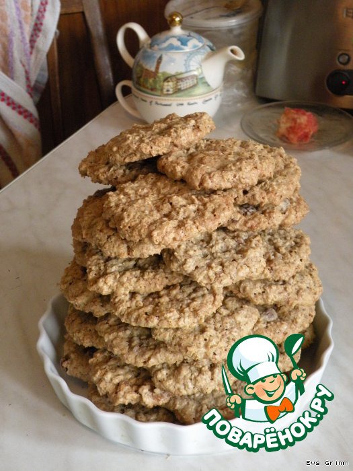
For a 10 cm opening, is the ceramic teapot at (x=173, y=71) narrow enough? Return a boolean.
false
Can u tell how long the teapot lid is
It measures roughly 7.9 cm.
Which is closer to the camera if you compare the white ceramic plate at (x=160, y=430) and the ceramic teapot at (x=173, y=71)?
I'd say the white ceramic plate.
